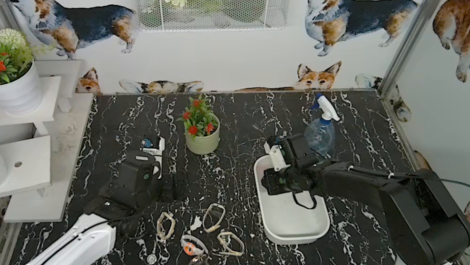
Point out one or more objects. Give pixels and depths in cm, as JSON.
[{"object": "beige watch", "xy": [213, 217], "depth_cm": 94.8}, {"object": "orange white watch", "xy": [191, 246], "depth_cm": 86.8}, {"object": "beige watch", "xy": [160, 231], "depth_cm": 91.5}, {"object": "white stepped shelf", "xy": [59, 80], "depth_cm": 95.9}, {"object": "small green pot red flowers", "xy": [201, 125], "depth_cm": 100.2}]
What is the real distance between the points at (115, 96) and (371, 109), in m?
0.88
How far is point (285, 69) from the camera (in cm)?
121.9
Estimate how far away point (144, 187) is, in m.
0.67
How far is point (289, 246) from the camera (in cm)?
90.0
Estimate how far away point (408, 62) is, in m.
1.15
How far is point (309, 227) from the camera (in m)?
0.93
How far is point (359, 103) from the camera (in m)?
1.23
